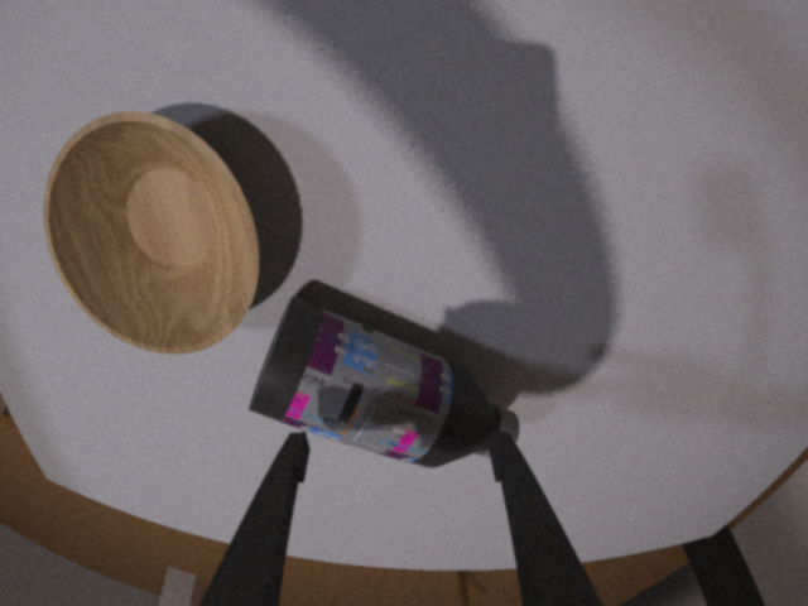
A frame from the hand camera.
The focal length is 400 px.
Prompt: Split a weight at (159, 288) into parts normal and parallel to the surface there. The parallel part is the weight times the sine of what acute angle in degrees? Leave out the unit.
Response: 46

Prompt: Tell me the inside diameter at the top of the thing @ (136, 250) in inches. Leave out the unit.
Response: 4.0

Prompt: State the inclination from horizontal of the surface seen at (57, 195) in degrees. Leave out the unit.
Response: 59

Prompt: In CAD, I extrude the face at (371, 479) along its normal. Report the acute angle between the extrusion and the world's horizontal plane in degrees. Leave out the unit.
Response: 90

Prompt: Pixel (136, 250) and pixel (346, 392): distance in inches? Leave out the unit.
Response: 5.0

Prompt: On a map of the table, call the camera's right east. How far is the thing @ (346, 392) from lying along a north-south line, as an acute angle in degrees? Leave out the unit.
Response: 56

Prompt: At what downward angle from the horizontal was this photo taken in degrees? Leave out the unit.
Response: 58

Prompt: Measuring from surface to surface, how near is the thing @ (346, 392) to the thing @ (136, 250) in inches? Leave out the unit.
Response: 0.6

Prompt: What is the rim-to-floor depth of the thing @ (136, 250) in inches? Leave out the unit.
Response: 1.2

